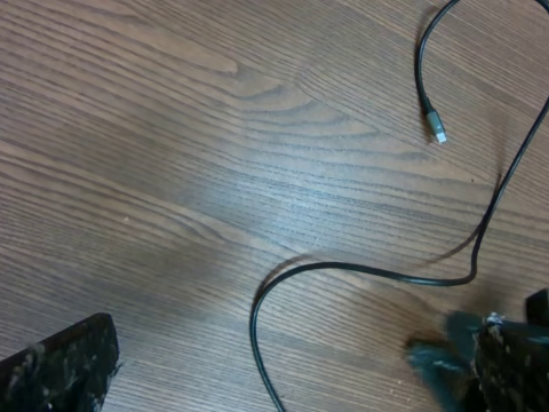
The spot at pixel (533, 240) is how far from the camera in cm? 35.6 cm
What's the length of the vector from the spot at pixel (533, 240) to the spot at pixel (153, 71) in cm? 38.6 cm
Estimate depth: the spot at pixel (153, 71). Use cm. 29.0 cm
More than 20 cm between the camera and the spot at pixel (143, 354)? Write 1 for yes and 0 for no. 1
How far is the spot at pixel (121, 107) from me, looking through this camera in cm? 28.6 cm
Need depth of the spot at pixel (271, 366) from the camera. Use cm. 30.7 cm
